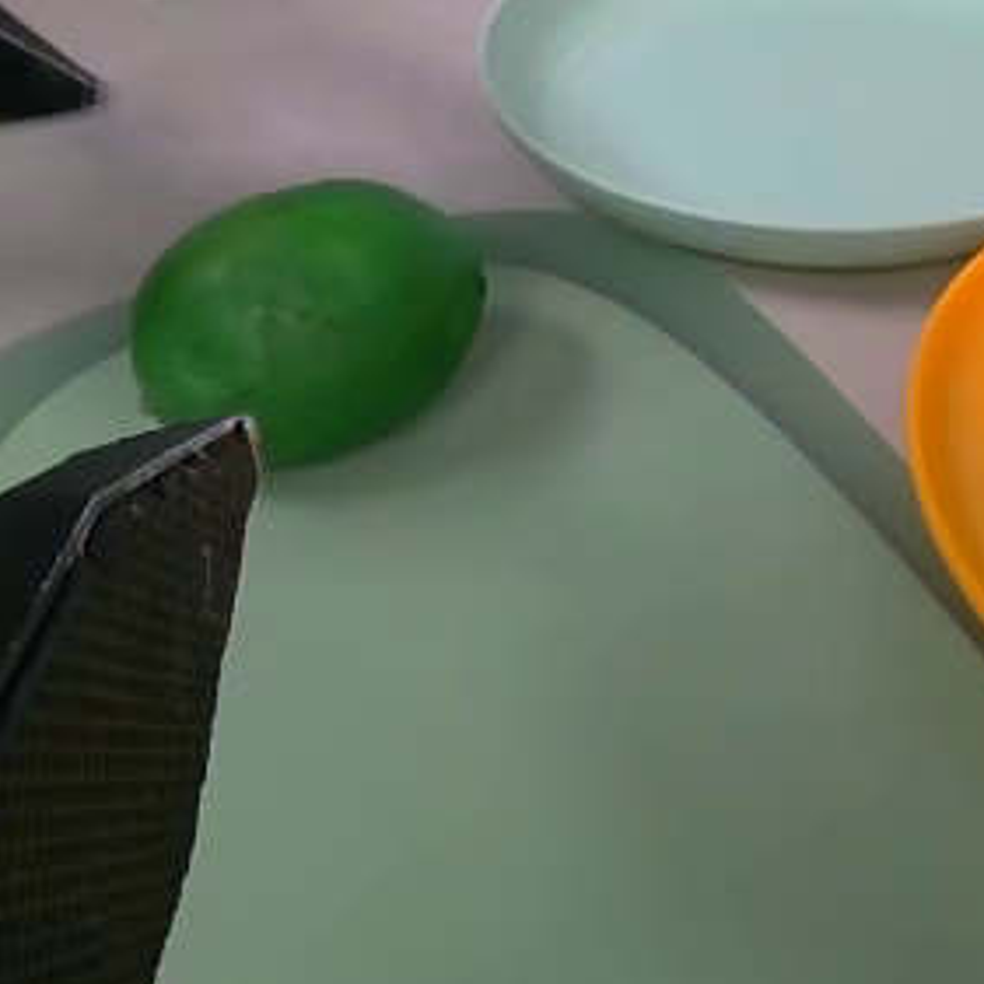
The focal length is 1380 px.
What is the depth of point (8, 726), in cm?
6.2
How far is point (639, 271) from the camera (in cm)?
33.3
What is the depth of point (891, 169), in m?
0.36
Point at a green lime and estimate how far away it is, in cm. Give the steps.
Pixel: (313, 309)
Endpoints: (137, 380), (482, 265)
Size in pixels = √((482 − 137)² + (380 − 265)²) = 364 px
Actual size ≈ 7.1 cm
Depth = focal length × actual size ÷ size in pixels = 1380 × 7.1 ÷ 364 = 26.9 cm
